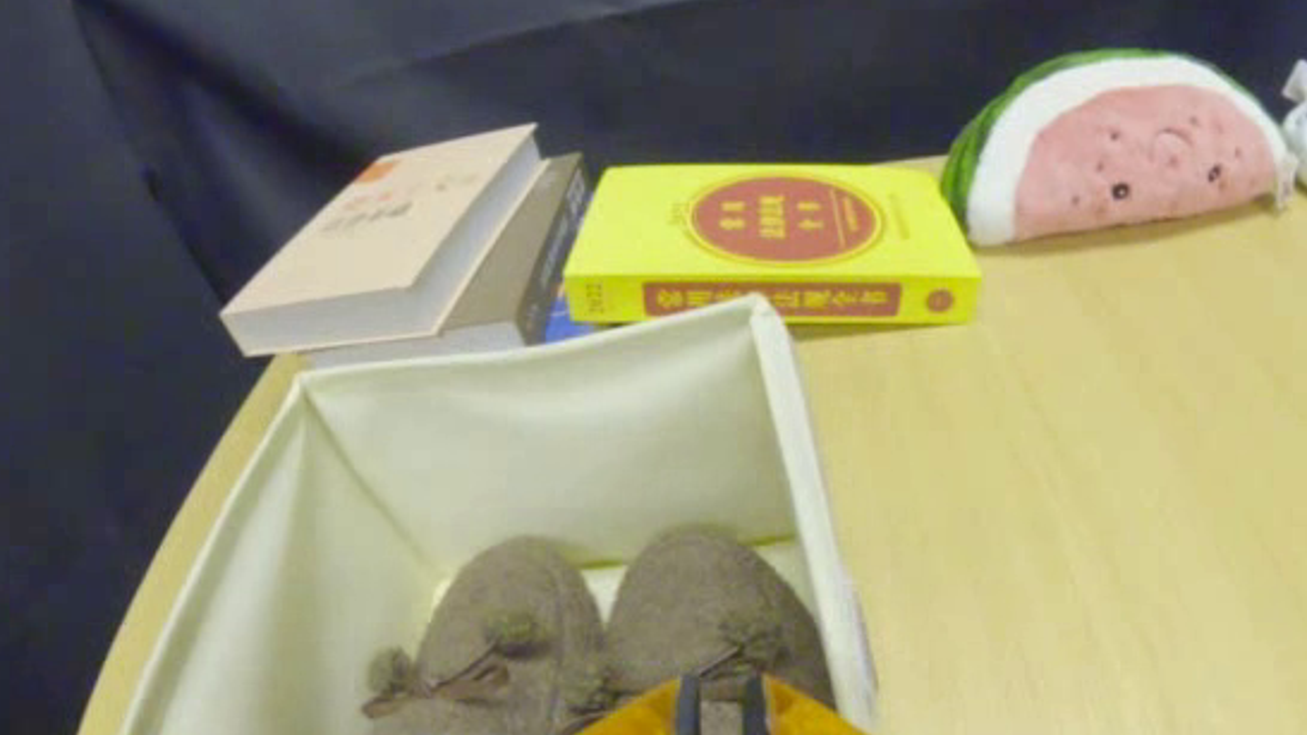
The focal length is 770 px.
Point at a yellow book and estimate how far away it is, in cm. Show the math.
Location: (788, 245)
Edges: (573, 244), (968, 244)
Apparent span = 968 - 573 = 395 px
True span ≈ 26.3 cm
Depth = focal length × true span / apparent span = 770 × 26.3 / 395 = 51.3 cm
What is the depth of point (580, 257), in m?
0.478
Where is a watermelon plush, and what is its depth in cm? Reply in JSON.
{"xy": [1121, 149], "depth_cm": 50.3}
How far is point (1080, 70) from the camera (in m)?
0.517
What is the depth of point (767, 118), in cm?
78.6
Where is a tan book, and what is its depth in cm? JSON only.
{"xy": [391, 245], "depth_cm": 45.6}
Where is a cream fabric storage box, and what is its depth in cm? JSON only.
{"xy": [295, 626], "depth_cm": 21.4}
